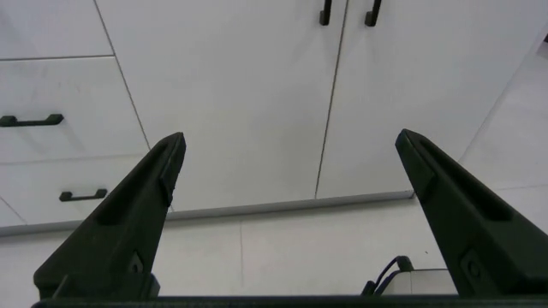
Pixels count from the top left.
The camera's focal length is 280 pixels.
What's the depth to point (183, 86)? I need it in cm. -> 52.1 centimeters
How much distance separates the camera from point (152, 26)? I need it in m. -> 0.450 meters
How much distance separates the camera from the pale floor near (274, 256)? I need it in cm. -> 76.1 centimeters
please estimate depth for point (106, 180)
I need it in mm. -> 645 millimeters
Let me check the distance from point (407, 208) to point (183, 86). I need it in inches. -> 29.0 inches
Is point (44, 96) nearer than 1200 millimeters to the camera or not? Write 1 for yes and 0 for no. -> 1
